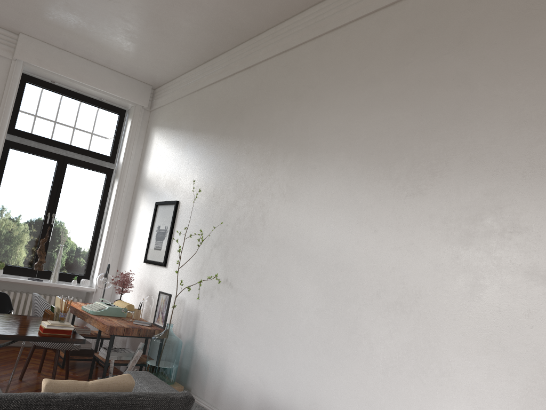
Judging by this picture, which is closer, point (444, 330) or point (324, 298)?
point (444, 330)

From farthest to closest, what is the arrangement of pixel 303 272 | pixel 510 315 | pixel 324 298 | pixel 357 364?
1. pixel 303 272
2. pixel 324 298
3. pixel 357 364
4. pixel 510 315

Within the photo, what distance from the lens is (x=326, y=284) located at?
11.5ft

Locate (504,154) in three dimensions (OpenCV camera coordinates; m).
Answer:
(1.30, -0.34, 2.65)

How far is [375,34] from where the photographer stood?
3685 millimetres

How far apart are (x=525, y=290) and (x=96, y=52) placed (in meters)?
5.87

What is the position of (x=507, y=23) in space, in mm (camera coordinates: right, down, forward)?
(1395, -1140, 2808)

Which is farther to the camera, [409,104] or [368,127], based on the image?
[368,127]

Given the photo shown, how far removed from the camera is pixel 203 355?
4620 millimetres

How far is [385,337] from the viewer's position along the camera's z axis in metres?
3.01

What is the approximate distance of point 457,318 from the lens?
8.72 feet

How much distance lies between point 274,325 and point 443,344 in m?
1.54

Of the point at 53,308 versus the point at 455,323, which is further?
the point at 53,308

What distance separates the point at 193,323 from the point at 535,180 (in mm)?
3519

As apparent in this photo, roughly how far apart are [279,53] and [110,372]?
3.48 meters

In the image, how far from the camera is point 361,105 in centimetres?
363

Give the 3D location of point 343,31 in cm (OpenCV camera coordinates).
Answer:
(59, -156, 401)

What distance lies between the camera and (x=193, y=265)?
5158mm

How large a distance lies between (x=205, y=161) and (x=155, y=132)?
1793 millimetres

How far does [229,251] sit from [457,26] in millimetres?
2764

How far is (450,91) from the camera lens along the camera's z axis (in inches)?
119

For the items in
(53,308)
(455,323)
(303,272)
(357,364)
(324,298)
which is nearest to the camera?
(455,323)

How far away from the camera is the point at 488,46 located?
2.88 metres
